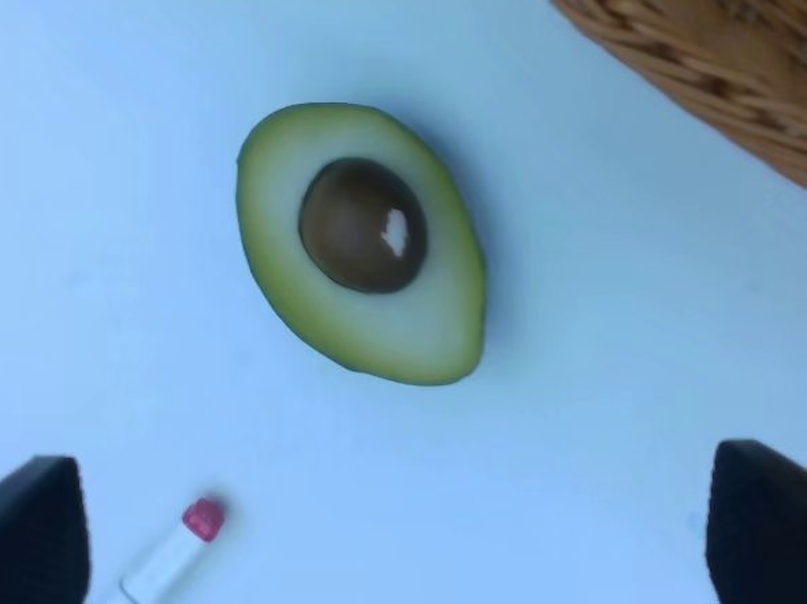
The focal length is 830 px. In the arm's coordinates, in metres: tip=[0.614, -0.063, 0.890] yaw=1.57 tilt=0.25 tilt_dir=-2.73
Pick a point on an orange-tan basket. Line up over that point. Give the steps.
Orange-tan basket: at (722, 60)
Going straight down, the gripper lands at: (411, 304)
Offset right in the picture ≈ 0.076 m
Offset up in the picture ≈ 0.069 m
Picture right, in the arm's axes = (cos(yaw), sin(yaw)) = (cos(1.57), sin(1.57)) = (0.001, 1.000)
Picture up, in the arm's axes = (-sin(yaw), cos(yaw)) = (-1.000, 0.001)
Move = offset right × picture right + offset up × picture up = 0.076 × (0.001, 1.000) + 0.069 × (-1.000, 0.001) = (-0.069, 0.076) m
New position = tip + move = (0.614, -0.063) + (-0.069, 0.076) = (0.545, 0.013) m
Distance to move = √((-0.069)² + 0.076²) = 0.103 m
Lined up before the move (within 0.02 m)? 0.103 ≥ 0.02, so no
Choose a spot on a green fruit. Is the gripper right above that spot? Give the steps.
Green fruit: at (364, 252)
Going straight down, the gripper lands at: (411, 304)
Offset right in the picture ≈ -0.013 m
Offset up in the picture ≈ 0.017 m
Picture right, in the arm's axes = (cos(yaw), sin(yaw)) = (cos(1.57), sin(1.57)) = (0.001, 1.000)
Picture up, in the arm's axes = (-sin(yaw), cos(yaw)) = (-1.000, 0.001)
Move = offset right × picture right + offset up × picture up = -0.013 × (0.001, 1.000) + 0.017 × (-1.000, 0.001) = (-0.017, -0.013) m
New position = tip + move = (0.614, -0.063) + (-0.017, -0.013) = (0.597, -0.076) m
Distance to move = √((-0.017)² + (-0.013)²) = 0.021 m
Lined up (within 0.02 m)? 0.021 ≥ 0.02, so no
